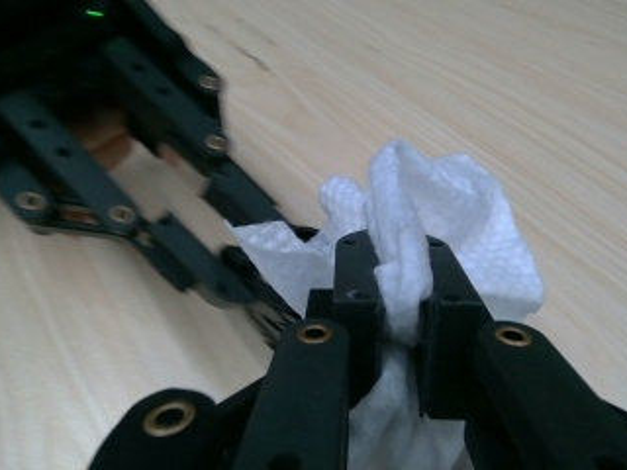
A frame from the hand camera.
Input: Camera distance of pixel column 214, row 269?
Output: 5.2 in.
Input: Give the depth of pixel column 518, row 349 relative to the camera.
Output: 2.5 in.
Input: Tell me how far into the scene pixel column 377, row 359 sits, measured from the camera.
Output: 3.1 in.
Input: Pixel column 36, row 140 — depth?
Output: 5.0 in.
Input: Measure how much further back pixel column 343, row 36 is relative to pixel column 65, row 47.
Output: 8.2 in.
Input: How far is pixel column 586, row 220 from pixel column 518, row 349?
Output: 7.3 in.
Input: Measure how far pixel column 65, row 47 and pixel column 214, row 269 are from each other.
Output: 3.2 in.
